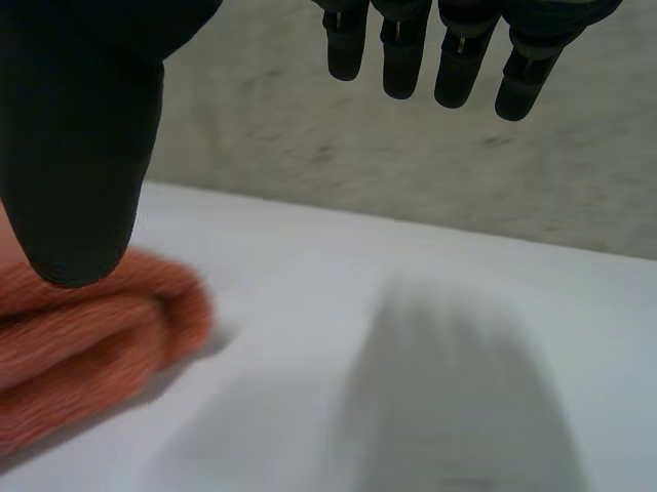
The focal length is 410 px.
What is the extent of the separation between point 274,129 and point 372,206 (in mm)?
166

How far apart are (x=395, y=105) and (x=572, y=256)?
0.257 m

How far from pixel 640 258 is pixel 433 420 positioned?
0.411m

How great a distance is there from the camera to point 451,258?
0.370 m

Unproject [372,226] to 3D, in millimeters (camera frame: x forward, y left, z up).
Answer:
(468, -54, 19)

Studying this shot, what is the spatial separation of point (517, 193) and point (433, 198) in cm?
9.4

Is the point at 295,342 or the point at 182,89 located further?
the point at 182,89

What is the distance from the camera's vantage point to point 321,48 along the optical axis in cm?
49.2

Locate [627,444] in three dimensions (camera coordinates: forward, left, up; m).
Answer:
(0.154, -0.116, -0.078)

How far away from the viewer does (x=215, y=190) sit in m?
0.596

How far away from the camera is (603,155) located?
42.4cm

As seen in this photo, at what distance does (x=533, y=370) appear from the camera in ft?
0.650

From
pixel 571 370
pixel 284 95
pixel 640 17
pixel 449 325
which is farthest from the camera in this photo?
pixel 284 95

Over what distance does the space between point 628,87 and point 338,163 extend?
31.7 centimetres

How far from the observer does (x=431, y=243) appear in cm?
41.9

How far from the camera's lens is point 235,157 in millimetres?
570

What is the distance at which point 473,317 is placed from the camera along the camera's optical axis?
0.826 ft

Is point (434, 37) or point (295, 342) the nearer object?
point (295, 342)

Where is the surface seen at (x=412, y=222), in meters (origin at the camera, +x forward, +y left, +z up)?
(0.506, -0.109, 0.025)

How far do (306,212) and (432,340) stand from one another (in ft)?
1.040

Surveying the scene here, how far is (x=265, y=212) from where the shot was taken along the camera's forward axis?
1.605ft

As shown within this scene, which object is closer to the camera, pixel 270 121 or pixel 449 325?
pixel 449 325

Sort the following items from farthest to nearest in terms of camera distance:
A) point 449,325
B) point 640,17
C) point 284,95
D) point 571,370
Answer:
point 284,95 → point 640,17 → point 449,325 → point 571,370
